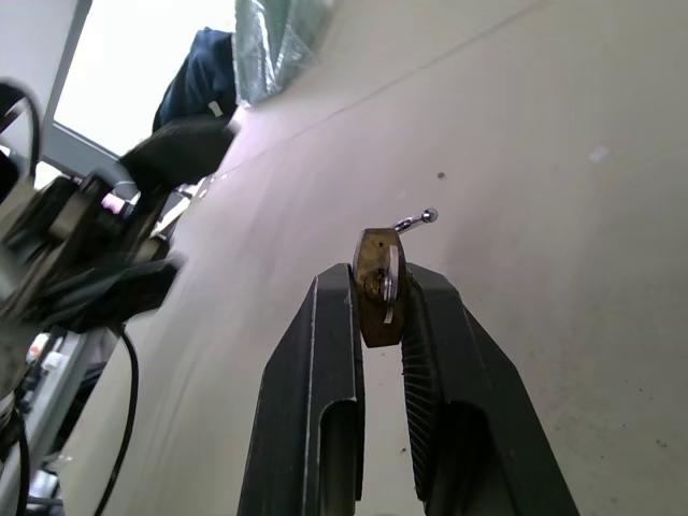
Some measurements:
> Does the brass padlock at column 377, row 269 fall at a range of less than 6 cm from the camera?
No
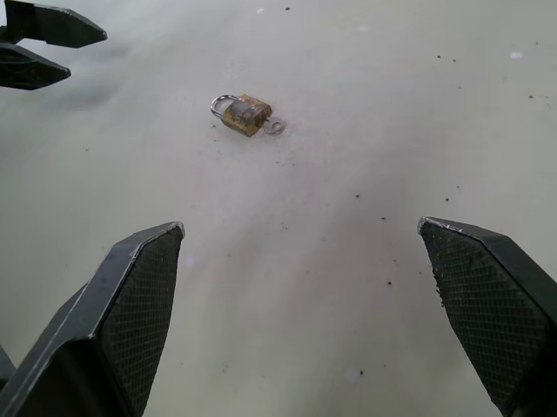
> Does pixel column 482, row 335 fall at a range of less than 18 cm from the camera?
Yes
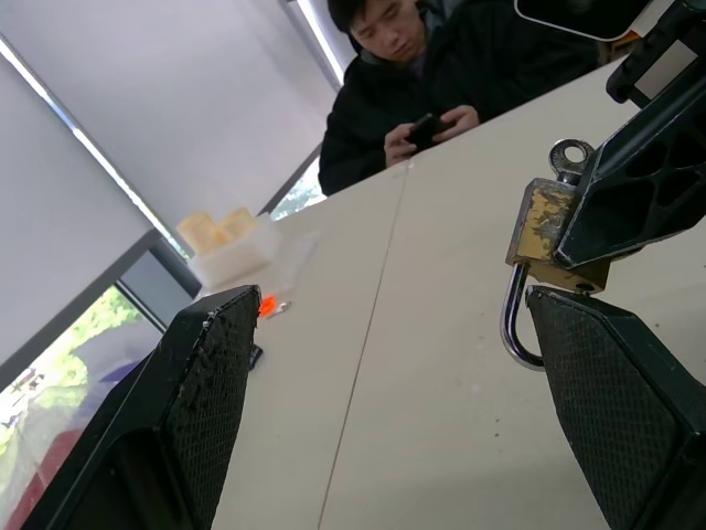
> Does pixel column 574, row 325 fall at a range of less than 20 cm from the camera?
Yes
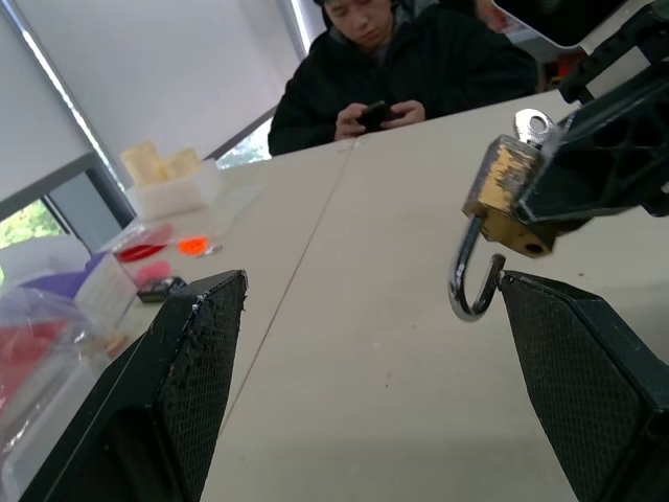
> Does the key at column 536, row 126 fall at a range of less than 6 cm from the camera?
No
